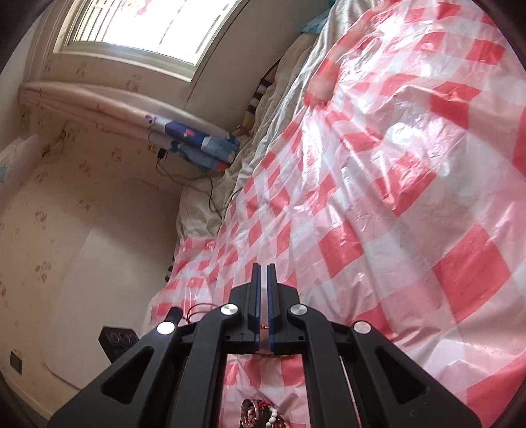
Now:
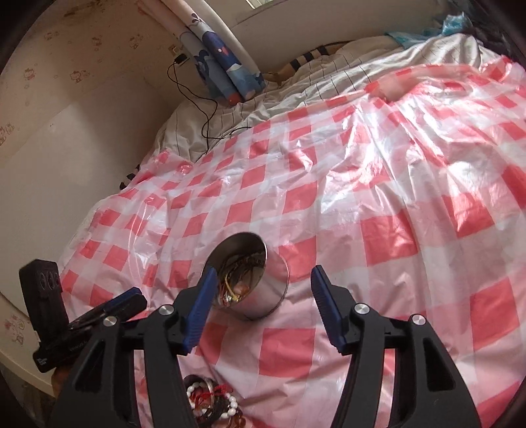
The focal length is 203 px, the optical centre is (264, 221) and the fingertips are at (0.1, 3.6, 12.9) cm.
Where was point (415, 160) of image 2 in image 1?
[345, 160]
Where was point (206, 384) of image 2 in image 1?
[252, 403]
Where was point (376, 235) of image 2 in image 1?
[331, 249]
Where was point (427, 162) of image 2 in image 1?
[356, 154]
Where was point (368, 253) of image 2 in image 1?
[328, 267]
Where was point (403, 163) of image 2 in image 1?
[340, 168]
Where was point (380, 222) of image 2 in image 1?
[332, 236]
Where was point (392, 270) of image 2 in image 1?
[347, 275]
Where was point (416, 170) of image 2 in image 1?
[348, 169]
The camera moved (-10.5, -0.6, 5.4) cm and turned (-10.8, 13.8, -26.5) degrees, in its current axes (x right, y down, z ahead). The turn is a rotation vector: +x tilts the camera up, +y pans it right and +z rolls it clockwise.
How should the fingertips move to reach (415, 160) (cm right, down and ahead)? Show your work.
In image 1: (345, 160)
Lens distortion: too large to triangulate
Depth ≈ 19.4 cm
Right of the camera ≈ 19.0 cm
Down from the camera ≈ -7.6 cm
From the fingertips = (right, down, depth) - fingertips = (19.0, -7.6, 19.4) - (0.1, 3.6, 12.9) = (18.9, -11.2, 6.5) cm
Would the fingertips close on that exact spot? no
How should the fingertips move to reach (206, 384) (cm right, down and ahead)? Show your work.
In image 1: (252, 403)
Lens distortion: too large to triangulate
Depth ≈ 16.8 cm
Right of the camera ≈ -6.6 cm
Down from the camera ≈ 18.6 cm
From the fingertips = (right, down, depth) - fingertips = (-6.6, 18.6, 16.8) - (0.1, 3.6, 12.9) = (-6.7, 15.0, 3.9) cm
Would the fingertips close on that exact spot? no
